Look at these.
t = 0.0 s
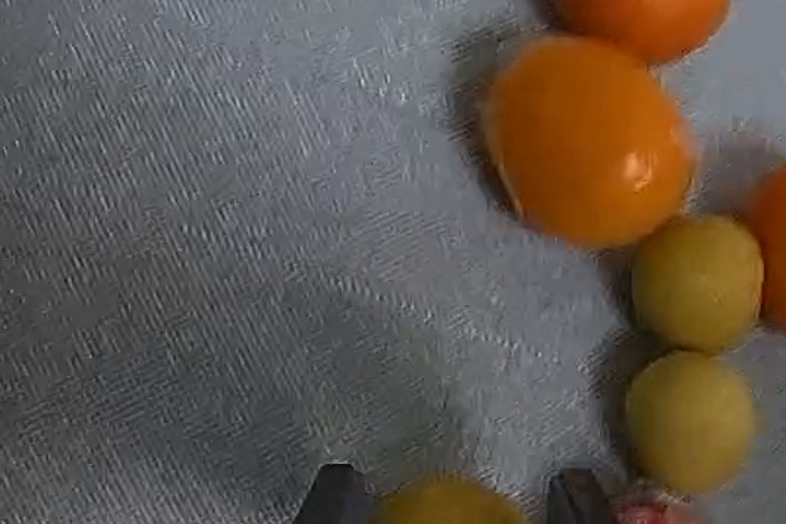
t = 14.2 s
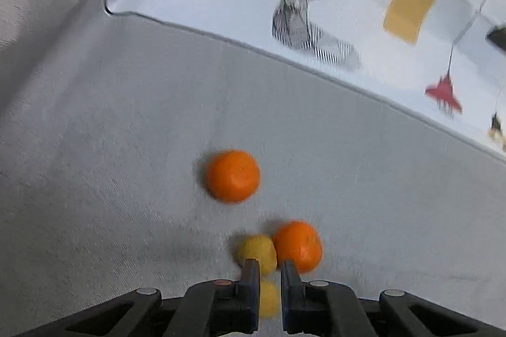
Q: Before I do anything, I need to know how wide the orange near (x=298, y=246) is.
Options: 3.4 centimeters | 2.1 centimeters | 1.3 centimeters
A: 3.4 centimeters
